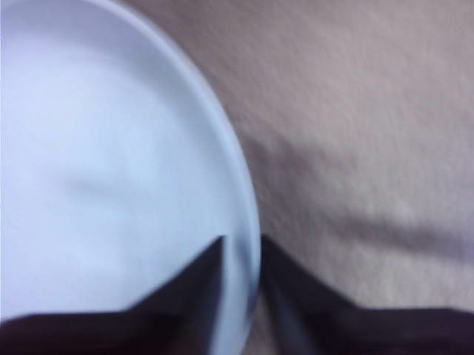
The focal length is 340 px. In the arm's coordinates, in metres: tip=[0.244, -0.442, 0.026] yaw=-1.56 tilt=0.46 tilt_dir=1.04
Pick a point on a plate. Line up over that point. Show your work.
Plate: at (126, 177)
Spot straight below the gripper: (244, 243)
Offset right in the image ≈ -0.063 m
Offset up in the image ≈ 0.024 m
Image right, in the arm's axes = (cos(yaw), sin(yaw)) = (cos(-1.56), sin(-1.56)) = (0.011, -1.000)
Image up, in the arm's axes = (-sin(yaw), cos(yaw)) = (1.000, 0.011)
Move = offset right × image right + offset up × image up = -0.063 × (0.011, -1.000) + 0.024 × (1.000, 0.011) = (0.023, 0.063) m
New position = tip + move = (0.244, -0.442) + (0.023, 0.063) = (0.267, -0.379) m
Distance to move = √(0.023² + 0.063²) = 0.067 m
Lined up already (within 0.02 m)? 0.067 ≥ 0.02, so no
